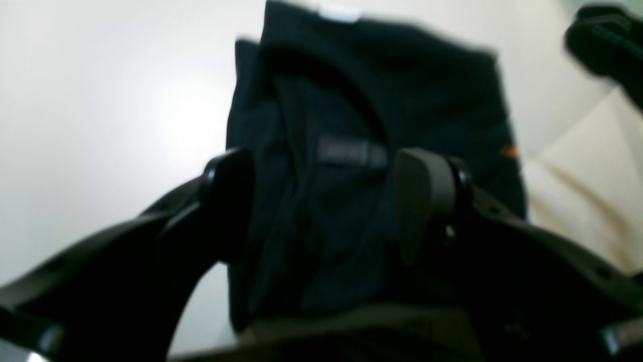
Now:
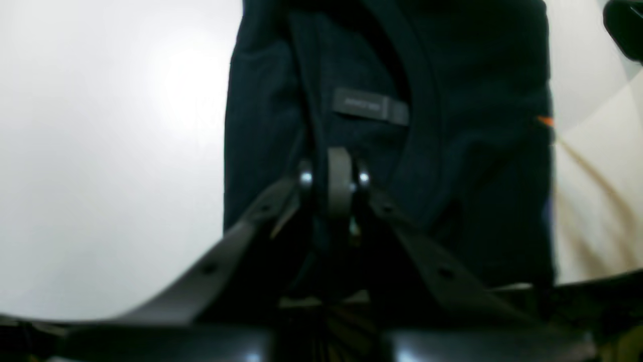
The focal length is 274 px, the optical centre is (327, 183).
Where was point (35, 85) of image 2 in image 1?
[53, 149]
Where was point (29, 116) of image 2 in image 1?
[49, 178]
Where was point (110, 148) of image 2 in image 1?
[123, 200]
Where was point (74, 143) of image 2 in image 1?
[90, 199]
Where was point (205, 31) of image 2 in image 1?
[202, 85]
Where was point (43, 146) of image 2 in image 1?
[62, 204]
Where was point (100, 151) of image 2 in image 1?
[113, 204]
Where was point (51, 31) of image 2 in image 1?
[65, 99]
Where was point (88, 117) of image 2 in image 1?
[101, 174]
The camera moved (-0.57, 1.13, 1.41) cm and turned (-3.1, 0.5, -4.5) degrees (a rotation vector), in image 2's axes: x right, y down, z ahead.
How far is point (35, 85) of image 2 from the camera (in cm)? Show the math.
Match in image 1: (53, 149)
Lens distortion: too large to triangulate
Depth ~ 14.6 cm
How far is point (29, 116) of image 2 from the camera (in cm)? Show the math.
Match in image 1: (49, 178)
Lens distortion: too large to triangulate
Depth ~ 14.3 cm
